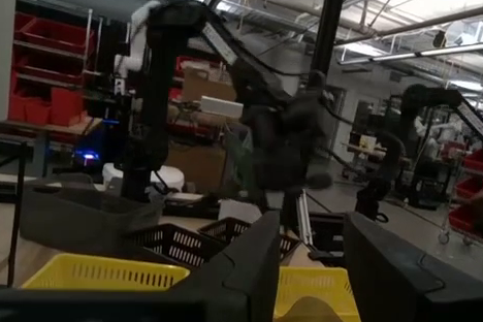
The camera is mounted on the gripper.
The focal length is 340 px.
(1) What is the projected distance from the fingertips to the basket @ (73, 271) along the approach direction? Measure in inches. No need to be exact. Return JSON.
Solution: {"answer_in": 8}
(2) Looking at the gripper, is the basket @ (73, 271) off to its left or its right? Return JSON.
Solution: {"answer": "left"}
